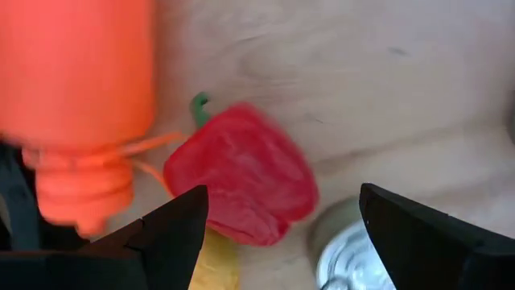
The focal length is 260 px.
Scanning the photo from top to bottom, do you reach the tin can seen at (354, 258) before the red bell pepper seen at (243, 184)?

no

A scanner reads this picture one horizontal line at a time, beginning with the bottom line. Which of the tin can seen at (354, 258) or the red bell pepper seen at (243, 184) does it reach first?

the tin can

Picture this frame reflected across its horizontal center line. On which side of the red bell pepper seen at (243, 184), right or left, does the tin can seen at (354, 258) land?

right

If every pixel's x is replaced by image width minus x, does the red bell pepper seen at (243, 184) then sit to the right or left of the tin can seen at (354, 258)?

right

